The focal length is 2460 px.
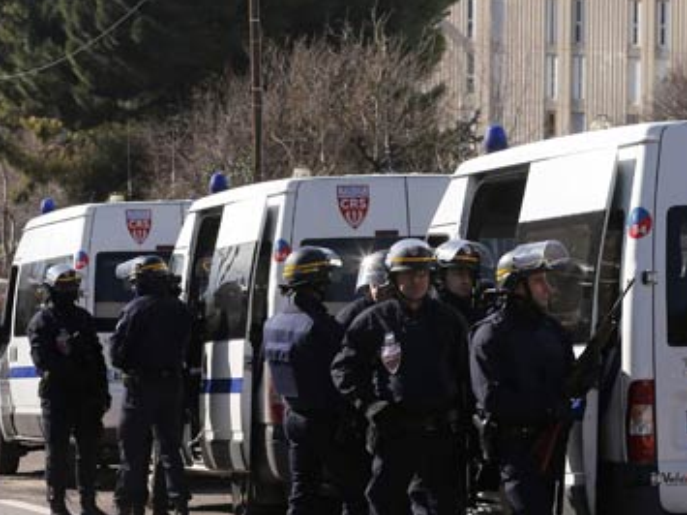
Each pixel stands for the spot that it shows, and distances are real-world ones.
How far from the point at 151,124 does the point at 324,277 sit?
4566 cm

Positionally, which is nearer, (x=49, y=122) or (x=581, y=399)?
(x=581, y=399)

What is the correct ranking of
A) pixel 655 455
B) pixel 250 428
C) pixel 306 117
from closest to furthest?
pixel 655 455 → pixel 250 428 → pixel 306 117

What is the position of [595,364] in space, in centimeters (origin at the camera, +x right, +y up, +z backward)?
(119, -51, -1159)

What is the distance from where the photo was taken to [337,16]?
192 feet

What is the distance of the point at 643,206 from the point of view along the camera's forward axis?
1146 cm

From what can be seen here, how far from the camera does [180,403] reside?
1695cm

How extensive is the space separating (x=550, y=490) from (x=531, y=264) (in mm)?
1067

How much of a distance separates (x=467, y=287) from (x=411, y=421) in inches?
44.4

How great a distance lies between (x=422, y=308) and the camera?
11861mm

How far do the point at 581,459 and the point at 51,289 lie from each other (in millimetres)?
7281

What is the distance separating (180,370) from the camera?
1690cm

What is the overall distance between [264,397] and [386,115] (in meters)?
31.9

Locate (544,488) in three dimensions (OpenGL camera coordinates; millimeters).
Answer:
(940, -1081, -11455)

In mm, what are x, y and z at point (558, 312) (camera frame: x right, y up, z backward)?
(1084, -278, -12364)

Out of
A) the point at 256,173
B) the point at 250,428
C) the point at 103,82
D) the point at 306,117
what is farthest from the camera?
the point at 103,82

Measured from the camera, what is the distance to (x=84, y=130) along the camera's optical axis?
60491 millimetres

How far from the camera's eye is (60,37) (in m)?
61.2

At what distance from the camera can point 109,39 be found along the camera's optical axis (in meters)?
58.2

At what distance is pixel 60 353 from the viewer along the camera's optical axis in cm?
1796

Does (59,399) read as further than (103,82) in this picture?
No

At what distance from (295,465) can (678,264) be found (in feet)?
8.15

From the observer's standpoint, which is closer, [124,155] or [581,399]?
[581,399]
